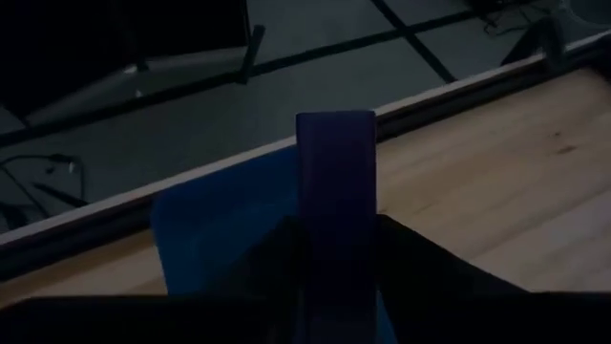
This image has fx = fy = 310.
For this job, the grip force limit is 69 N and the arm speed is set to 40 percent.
The point at (x=15, y=235): less than 50 centimetres from camera? Write 1 for yes and 0 for no.
1

depth from camera for the purple block at (x=334, y=192)
Reply in plain English.
Approximately 9.6 centimetres.

How much is the distance from the purple block at (x=334, y=192) to the point at (x=15, y=235)? Reply in plain English.
About 26.9 centimetres apart.

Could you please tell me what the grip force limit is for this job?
69 N

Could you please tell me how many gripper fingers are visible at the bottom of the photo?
Two fingers

which is deeper the point at (x=276, y=15) or the point at (x=180, y=229)
Reply in plain English.
The point at (x=276, y=15) is the more distant one.

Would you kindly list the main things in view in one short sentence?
There is a dark purple block, a flat blue item, a wooden tabletop, dark gripper fingers, and some cables on a floor with dark lines.

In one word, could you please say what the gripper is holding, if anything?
Block

